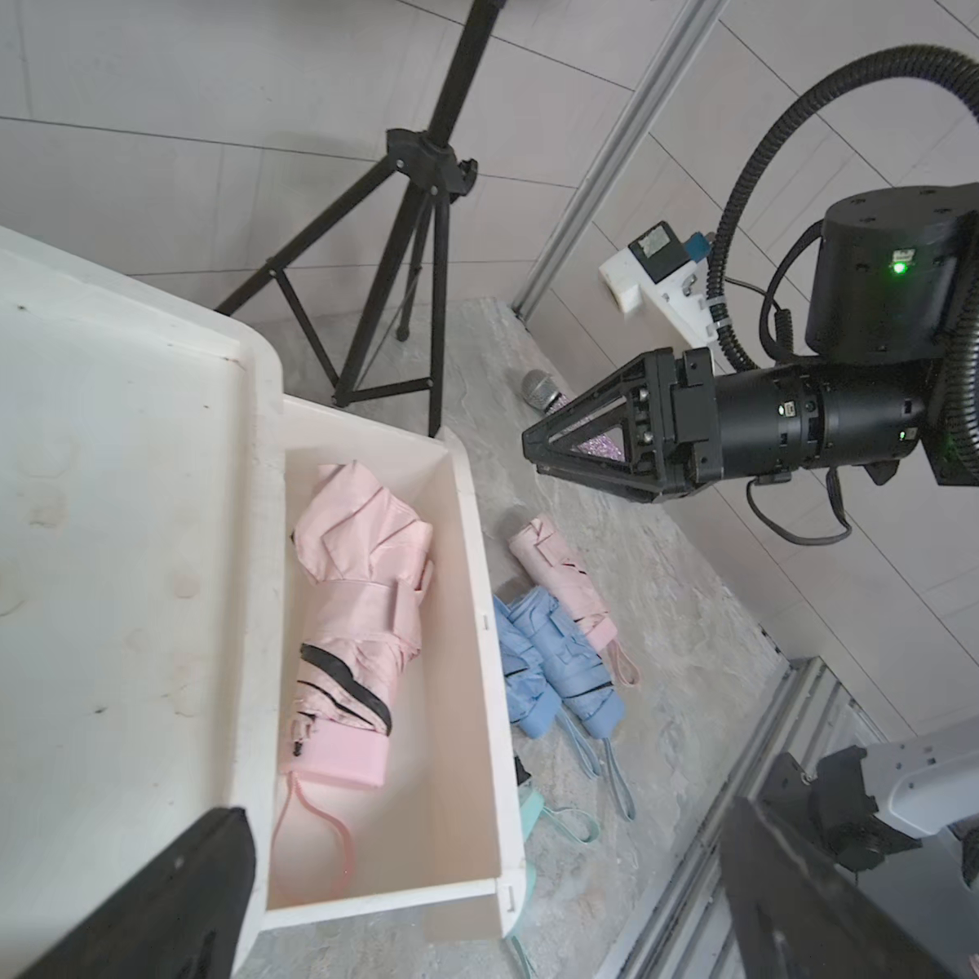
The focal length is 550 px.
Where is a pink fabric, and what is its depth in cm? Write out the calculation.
Position in the image: (538, 545)
Edge pixels: (525, 527), (639, 678)
Size in pixels = sqrt((639 - 525)^2 + (678 - 527)^2) = 189 px
True size ≈ 21.6 cm
Distance = focal length * true size / size in pixels = 550 * 21.6 / 189 = 62.9 cm
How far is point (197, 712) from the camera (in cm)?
19.9
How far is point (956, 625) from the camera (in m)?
0.704
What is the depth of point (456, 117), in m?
0.415
